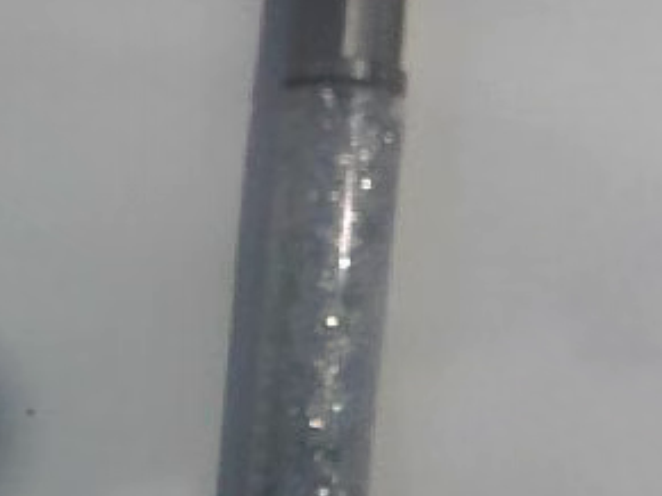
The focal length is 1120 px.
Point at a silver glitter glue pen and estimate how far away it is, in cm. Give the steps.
Pixel: (310, 472)
Endpoints: (226, 403), (373, 418)
Apparent span = √((373 − 226)² + (418 − 403)²) = 148 px
Actual span ≈ 1.8 cm
Distance from the camera = focal length × actual span ÷ apparent span = 1120 × 1.8 ÷ 148 = 13.6 cm
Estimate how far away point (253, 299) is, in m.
0.136
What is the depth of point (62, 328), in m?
0.138
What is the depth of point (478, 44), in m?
0.132
